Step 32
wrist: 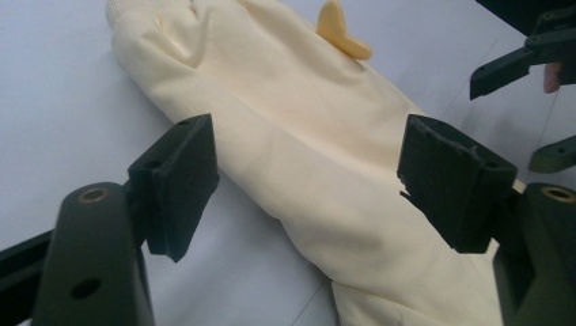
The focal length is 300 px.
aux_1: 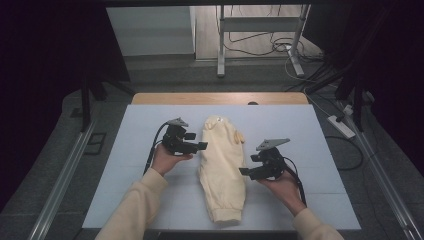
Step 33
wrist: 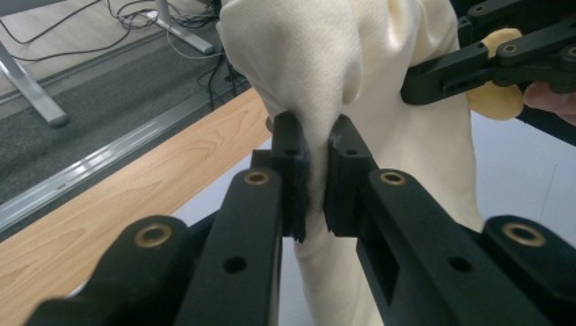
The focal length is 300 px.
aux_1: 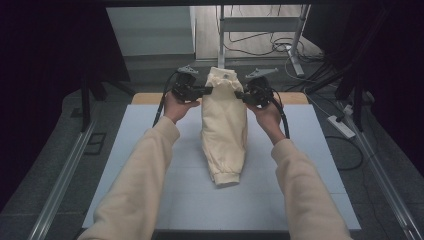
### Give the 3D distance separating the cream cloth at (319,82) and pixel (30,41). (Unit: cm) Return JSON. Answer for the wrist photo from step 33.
{"estimate_cm": 188.8}

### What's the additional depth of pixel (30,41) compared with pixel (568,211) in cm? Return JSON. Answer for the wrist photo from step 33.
{"estimate_cm": 105.6}

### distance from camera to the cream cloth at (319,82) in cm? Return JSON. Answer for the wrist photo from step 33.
{"estimate_cm": 9.5}

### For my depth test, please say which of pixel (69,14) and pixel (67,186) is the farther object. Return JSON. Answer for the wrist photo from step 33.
{"estimate": "pixel (69,14)"}

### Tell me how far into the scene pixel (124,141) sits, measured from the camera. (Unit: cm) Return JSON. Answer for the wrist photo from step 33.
{"estimate_cm": 111.5}

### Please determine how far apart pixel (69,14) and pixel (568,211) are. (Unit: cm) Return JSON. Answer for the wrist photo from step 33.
{"estimate_cm": 215.0}

